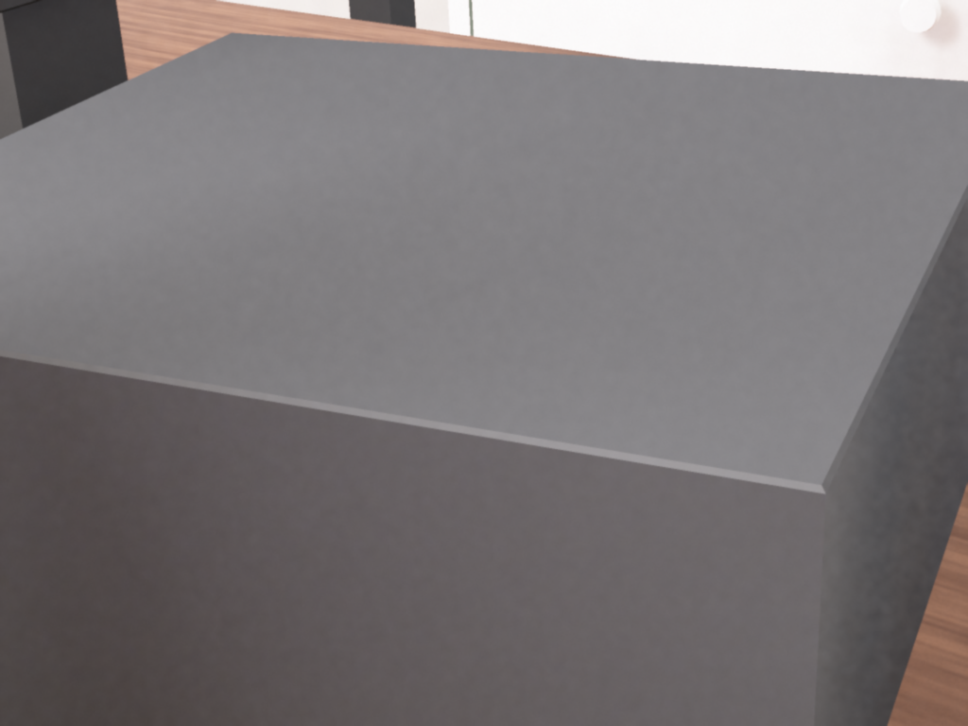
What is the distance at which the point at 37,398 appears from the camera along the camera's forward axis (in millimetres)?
270

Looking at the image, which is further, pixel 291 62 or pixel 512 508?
pixel 291 62

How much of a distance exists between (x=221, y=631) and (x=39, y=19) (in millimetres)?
350

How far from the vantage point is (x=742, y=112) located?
1.216ft

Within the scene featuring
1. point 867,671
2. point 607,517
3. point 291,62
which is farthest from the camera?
point 291,62

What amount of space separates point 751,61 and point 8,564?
0.969 m

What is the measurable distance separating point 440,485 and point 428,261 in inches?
2.59

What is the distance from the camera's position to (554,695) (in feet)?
0.823

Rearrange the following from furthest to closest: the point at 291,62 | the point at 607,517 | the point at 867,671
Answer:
the point at 291,62 > the point at 867,671 > the point at 607,517

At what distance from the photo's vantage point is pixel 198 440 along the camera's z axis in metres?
0.259

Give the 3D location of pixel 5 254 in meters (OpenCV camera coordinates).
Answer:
(-0.093, -0.021, 0.310)

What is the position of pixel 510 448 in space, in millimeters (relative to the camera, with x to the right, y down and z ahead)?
(4, 13, 234)

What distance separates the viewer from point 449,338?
265 millimetres

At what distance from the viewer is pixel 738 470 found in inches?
8.72

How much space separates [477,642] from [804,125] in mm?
162

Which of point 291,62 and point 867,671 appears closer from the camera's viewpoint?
point 867,671

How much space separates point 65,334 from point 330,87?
0.150m

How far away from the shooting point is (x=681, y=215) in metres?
0.312

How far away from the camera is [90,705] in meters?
0.299

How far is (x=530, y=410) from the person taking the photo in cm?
24.1

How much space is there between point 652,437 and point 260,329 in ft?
0.251

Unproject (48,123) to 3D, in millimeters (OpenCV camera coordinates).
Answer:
(-106, -58, 390)

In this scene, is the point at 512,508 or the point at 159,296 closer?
the point at 512,508
